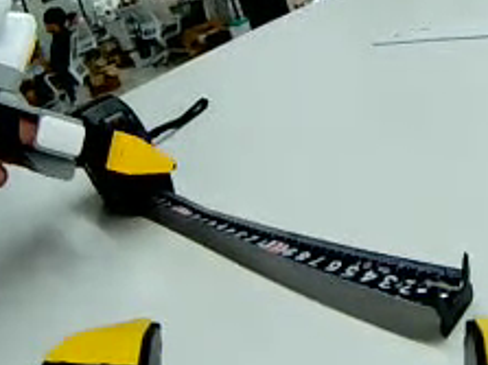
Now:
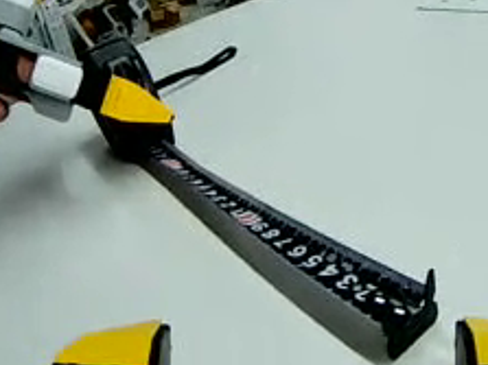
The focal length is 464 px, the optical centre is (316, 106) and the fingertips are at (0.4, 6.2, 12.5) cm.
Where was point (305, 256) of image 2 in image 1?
[342, 269]
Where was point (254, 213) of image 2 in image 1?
[280, 241]
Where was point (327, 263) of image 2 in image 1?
[364, 270]
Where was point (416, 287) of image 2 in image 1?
[453, 272]
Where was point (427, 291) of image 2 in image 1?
[463, 274]
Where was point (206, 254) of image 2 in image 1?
[240, 287]
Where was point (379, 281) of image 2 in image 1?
[417, 275]
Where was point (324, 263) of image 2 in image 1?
[362, 271]
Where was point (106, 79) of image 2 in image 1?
[108, 134]
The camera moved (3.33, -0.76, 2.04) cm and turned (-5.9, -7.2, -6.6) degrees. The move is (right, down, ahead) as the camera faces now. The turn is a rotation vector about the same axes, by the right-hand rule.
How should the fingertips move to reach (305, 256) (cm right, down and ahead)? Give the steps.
In image 1: (342, 269)
Lens distortion: small
Without the rotation = (342, 269) rotated by (5.9, 7.2, 6.6) degrees = (383, 224)
Parallax in x = 383 − 305 = 78 px
Pixels from centre = 383 − 316 = 67 px
Depth = (focal length × move right − pixels from centre × move ahead) ÷ parallax = (464 × 3.33 − 67 × 2.04) ÷ 78 = (1545.12 − 136.68) ÷ 78 = 1408.44 ÷ 78 = 18.1 cm
Right of the camera ≈ -0.5 cm
Down from the camera ≈ 6.1 cm
Offset = (right, down, depth) − fingertips = (-0.5, 6.1, 18.1) − (0.4, 6.2, 12.5) = (-0.9, -0.1, 5.6) cm
Between the fingers? no
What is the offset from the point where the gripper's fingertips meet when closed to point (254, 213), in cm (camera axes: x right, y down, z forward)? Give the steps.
In image 1: (280, 241)
Lens distortion: small
Without the rotation = (280, 241) rotated by (5.9, 7.2, 6.6) degrees = (326, 189)
Parallax in x = 326 − 254 = 72 px
Pixels from centre = 326 − 316 = 10 px
Depth = (focal length × move right − pixels from centre × move ahead) ÷ parallax = (464 × 3.33 − 10 × 2.04) ÷ 72 = (1545.12 − 20.4) ÷ 72 = 1524.72 ÷ 72 = 21.2 cm
Right of the camera = (x − centre x) × depth ÷ focal length = (254 − 316) × 21.2 ÷ 464 = -2.8 cm
Down from the camera = (y − centre y) × depth ÷ focal length = (213 − 106) × 21.2 ÷ 464 = 4.9 cm
Offset = (right, down, depth) − fingertips = (-2.8, 4.9, 21.2) − (0.4, 6.2, 12.5) = (-3.2, -1.3, 8.7) cm
Between the fingers? no
